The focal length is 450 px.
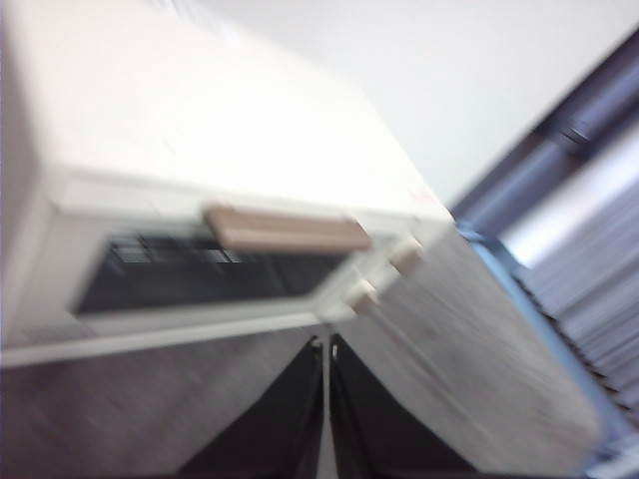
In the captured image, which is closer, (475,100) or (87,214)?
(87,214)

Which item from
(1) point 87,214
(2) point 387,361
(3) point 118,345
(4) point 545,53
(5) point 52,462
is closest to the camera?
(1) point 87,214

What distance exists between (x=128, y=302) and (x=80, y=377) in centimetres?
8.9

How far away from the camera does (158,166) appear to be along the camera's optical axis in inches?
9.20

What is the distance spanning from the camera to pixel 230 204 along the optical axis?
26.7 cm

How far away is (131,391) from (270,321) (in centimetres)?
15.3

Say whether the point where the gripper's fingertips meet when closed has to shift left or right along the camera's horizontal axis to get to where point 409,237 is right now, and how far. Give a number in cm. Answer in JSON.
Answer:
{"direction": "right", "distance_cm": 7.9}

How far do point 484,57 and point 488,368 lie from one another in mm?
837

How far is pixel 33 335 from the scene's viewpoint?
0.954 feet

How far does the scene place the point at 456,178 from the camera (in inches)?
65.78

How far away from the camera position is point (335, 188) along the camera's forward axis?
33.8cm

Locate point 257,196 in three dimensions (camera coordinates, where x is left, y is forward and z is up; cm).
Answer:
(4.2, 27.5, 2.7)

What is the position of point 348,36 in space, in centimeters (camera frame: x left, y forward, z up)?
(-4.5, 93.0, 41.7)

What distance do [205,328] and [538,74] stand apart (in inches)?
51.96

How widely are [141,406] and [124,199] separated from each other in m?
0.21

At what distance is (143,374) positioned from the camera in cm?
38.0

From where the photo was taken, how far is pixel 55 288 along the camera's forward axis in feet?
0.86

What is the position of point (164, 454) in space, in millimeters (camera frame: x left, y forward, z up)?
(124, 347, -163)

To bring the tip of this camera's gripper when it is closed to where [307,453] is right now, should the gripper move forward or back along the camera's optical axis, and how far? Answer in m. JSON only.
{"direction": "back", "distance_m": 0.036}

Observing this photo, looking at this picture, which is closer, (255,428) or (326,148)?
(255,428)

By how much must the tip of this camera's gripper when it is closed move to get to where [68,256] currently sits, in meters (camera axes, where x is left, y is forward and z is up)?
(0.139, 0.121, 0.021)

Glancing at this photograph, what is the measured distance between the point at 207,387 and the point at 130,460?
0.290ft

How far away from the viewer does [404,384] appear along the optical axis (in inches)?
22.74

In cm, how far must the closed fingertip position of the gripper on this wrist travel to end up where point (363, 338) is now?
47.9

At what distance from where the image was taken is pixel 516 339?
86.5 centimetres

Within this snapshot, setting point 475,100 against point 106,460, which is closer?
point 106,460

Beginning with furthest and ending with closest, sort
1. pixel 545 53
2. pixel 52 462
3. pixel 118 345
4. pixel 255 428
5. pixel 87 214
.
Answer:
pixel 545 53 → pixel 118 345 → pixel 52 462 → pixel 87 214 → pixel 255 428
